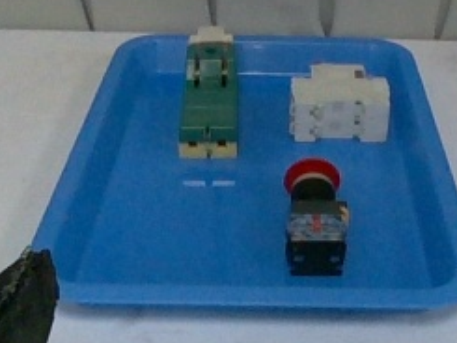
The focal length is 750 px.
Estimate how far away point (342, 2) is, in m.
0.72
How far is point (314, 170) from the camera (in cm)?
49.6
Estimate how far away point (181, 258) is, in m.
0.47
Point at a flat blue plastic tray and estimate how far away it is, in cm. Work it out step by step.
Position in the image: (148, 209)
Edge pixels: (63, 170), (451, 176)
Apparent span = √((451 - 63)² + (176 - 170)²) = 388 px
Actual span ≈ 25.8 cm
Distance = focal length · actual span / apparent span = 750 · 25.8 / 388 = 49.9 cm
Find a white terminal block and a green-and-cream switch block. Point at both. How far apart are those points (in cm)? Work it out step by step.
White terminal block: pixel (342, 105), depth ≈ 57.5 cm
Green-and-cream switch block: pixel (211, 97), depth ≈ 58.4 cm
Gap in the image plane ≈ 10.1 cm
Depth gap = 58.4 - 57.5 = 0.9 cm
Distance = √(gap in the image plane² + depth gap²) = √(10.1² + 0.9²) = 10.1 cm
